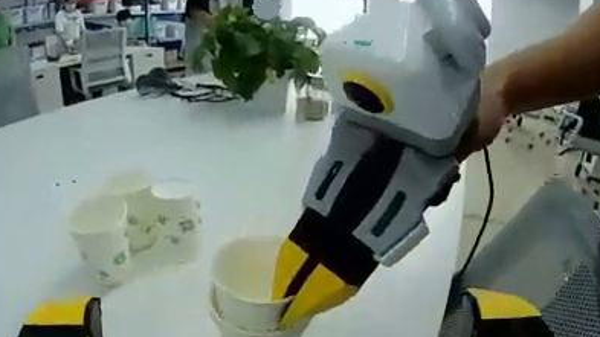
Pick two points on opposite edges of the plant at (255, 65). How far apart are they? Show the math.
Physical size ~ 21.2 cm
Edge pixels: (250, 98), (264, 22)
Size in pixels = sqrt((264 - 250)**2 + (98 - 22)**2) = 77 px
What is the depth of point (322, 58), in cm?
15.0
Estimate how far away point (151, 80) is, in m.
1.076
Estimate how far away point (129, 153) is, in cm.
63.5
